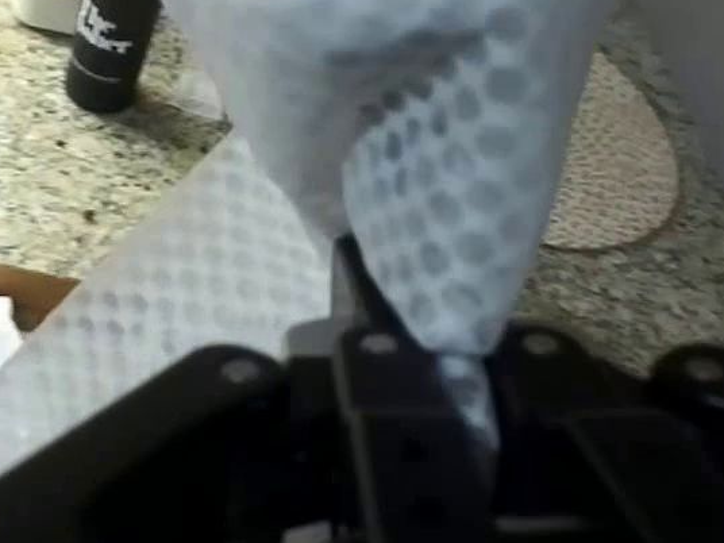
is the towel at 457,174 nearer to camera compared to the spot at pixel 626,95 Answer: yes
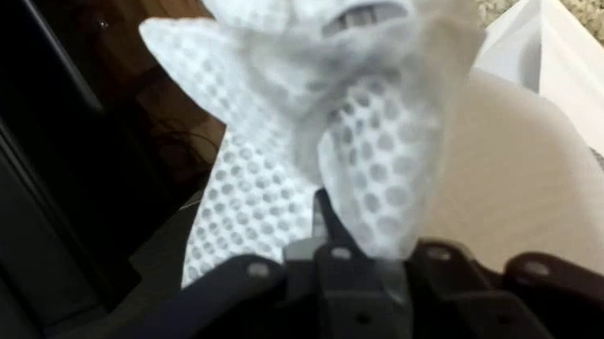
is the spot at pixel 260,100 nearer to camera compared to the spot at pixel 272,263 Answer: no
